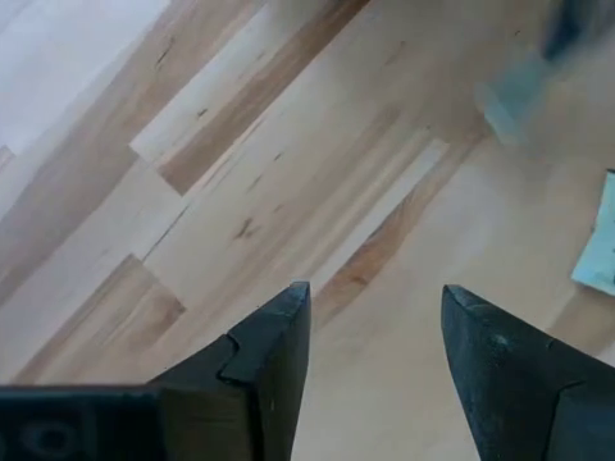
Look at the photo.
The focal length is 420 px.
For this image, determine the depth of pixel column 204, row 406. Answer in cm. The depth is 5 centimetres.
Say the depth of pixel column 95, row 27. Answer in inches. Around 10 inches.
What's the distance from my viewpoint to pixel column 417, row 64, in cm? It's 22 centimetres away.
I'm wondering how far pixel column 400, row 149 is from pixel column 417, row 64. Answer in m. The distance is about 0.05 metres.
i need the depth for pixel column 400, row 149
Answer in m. That's 0.21 metres.
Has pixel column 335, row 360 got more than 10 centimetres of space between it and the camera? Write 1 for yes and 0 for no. 1
